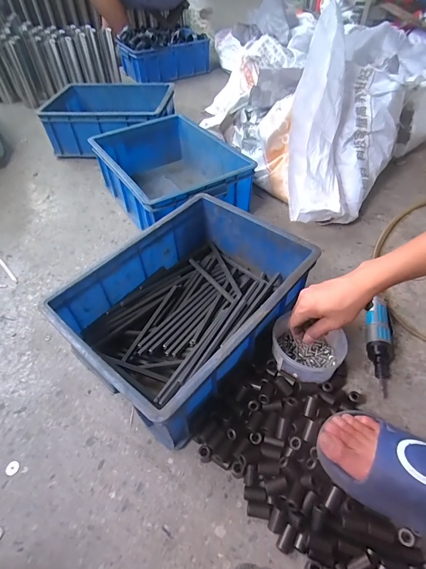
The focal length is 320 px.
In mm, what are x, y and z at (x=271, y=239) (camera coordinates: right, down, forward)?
(116, -89, 642)

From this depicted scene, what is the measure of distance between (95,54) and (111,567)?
1797 mm

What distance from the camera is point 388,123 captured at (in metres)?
0.87

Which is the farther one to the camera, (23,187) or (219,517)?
(23,187)

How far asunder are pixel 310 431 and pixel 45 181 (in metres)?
1.06

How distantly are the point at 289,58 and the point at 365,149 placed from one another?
0.38 m

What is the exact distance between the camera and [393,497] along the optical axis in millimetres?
399

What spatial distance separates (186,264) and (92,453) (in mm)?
398

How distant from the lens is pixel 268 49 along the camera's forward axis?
981mm

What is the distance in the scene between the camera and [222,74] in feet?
5.52

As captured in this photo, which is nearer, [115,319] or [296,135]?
[115,319]

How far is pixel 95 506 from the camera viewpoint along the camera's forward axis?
1.521 feet

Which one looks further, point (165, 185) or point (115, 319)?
point (165, 185)

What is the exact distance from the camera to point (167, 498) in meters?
0.47

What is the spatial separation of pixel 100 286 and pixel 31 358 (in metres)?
0.20

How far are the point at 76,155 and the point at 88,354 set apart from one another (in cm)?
91.7

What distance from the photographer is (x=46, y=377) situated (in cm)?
59.8

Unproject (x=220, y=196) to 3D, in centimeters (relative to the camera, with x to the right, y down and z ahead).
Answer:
(1.7, -20.8, 76.6)

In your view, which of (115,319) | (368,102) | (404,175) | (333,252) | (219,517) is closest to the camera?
(219,517)

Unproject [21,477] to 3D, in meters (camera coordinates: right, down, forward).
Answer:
(-0.291, 0.292, 0.492)

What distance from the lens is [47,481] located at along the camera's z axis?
487mm

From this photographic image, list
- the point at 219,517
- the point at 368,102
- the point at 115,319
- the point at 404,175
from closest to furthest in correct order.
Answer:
the point at 219,517, the point at 115,319, the point at 368,102, the point at 404,175

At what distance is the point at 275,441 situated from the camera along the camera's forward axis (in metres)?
0.48
